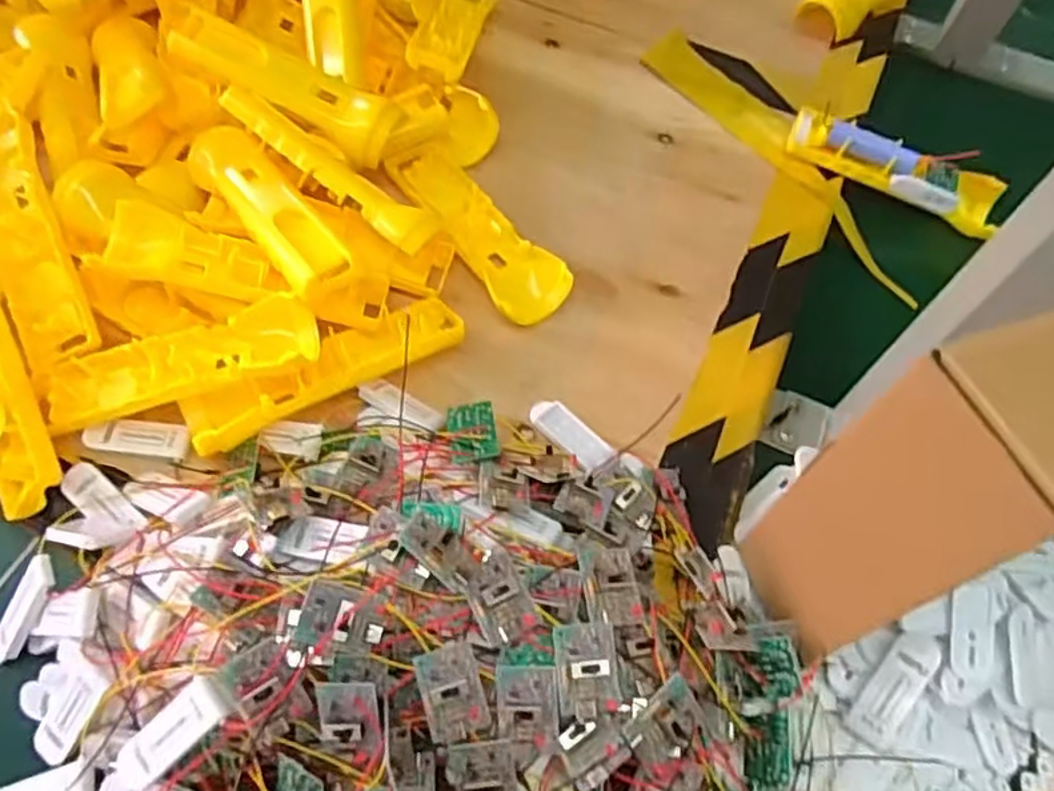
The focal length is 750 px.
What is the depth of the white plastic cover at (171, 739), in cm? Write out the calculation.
Endpoints: (117, 777), (218, 686)
True size ~ 5.8 cm
Apparent size = sqrt((218 - 117)**2 + (777 - 686)**2) = 136 px
Distance = focal length * true size / apparent size = 750 * 5.8 / 136 = 32.0 cm
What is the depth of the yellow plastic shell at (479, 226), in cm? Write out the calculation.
Endpoints: (393, 162), (548, 318)
True size ~ 14.8 cm
Apparent size = sqrt((548 - 393)**2 + (318 - 162)**2) = 220 px
Distance = focal length * true size / apparent size = 750 * 14.8 / 220 = 50.5 cm
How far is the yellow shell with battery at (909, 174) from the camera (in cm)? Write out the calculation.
Endpoints: (789, 129), (992, 210)
True size ~ 16.1 cm
Apparent size = sqrt((992 - 789)**2 + (210 - 129)**2) = 219 px
Distance = focal length * true size / apparent size = 750 * 16.1 / 219 = 55.1 cm
